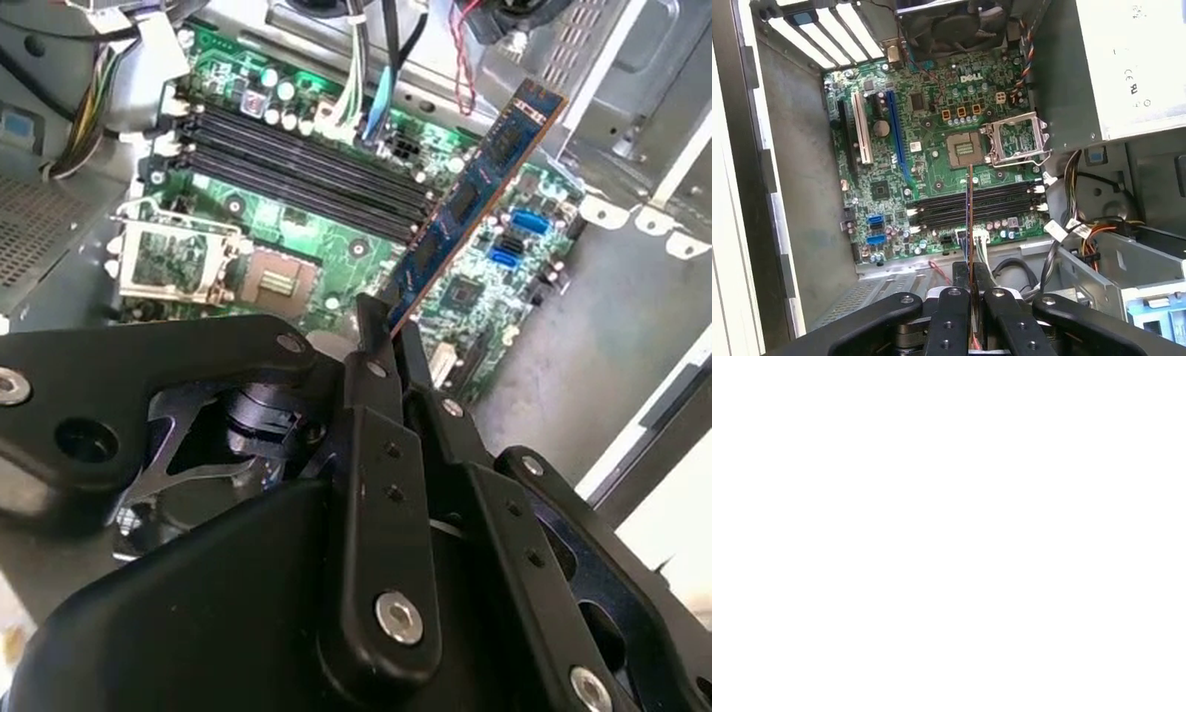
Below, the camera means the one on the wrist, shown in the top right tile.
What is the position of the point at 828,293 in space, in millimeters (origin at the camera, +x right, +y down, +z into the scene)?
(-123, 115, 296)

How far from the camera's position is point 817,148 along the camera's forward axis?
0.328m

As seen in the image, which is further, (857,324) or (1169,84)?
(1169,84)

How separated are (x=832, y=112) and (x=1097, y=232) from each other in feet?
1.110

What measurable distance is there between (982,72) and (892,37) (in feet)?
0.362

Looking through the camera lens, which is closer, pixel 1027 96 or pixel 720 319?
pixel 1027 96

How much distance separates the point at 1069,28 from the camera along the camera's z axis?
225 mm

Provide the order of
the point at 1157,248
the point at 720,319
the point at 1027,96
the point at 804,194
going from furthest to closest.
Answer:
the point at 720,319 > the point at 1027,96 > the point at 804,194 > the point at 1157,248

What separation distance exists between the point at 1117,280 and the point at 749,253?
0.333 metres

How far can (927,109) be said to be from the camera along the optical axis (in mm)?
354

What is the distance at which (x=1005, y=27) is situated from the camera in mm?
264

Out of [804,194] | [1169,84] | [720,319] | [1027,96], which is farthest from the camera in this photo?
[720,319]

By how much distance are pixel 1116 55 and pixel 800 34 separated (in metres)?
0.275

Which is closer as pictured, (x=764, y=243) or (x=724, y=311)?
(x=764, y=243)

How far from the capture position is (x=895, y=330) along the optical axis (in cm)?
10.0

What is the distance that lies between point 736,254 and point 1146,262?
466 millimetres

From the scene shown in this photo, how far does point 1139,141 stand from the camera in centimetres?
32.7

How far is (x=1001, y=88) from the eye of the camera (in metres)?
0.349

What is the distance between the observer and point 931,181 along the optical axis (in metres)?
0.355

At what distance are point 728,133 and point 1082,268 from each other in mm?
302

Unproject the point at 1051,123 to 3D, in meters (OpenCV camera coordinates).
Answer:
(0.109, -0.060, 0.310)

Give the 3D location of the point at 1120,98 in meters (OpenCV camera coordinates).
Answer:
(0.121, -0.058, 0.206)

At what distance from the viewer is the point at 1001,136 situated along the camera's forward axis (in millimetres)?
349
